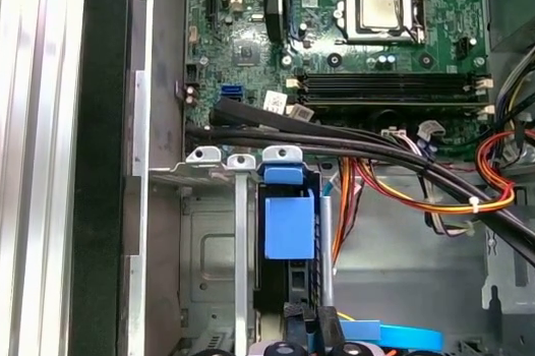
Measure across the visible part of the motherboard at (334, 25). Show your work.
Real size ≈ 24.4 cm
Endpoints: (188, 25), (484, 25)
Apparent size = 484 - 188 = 296 px
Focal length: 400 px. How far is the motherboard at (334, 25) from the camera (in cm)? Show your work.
Distance from the camera = focal length · real size / apparent size = 400 · 24.4 / 296 = 33.0 cm
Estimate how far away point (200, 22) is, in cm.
32.7
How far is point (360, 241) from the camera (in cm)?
32.7
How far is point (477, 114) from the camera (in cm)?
31.2
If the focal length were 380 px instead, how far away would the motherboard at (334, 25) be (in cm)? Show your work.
Distance from the camera = focal length · real size / apparent size = 380 · 24.4 / 296 = 31.3 cm
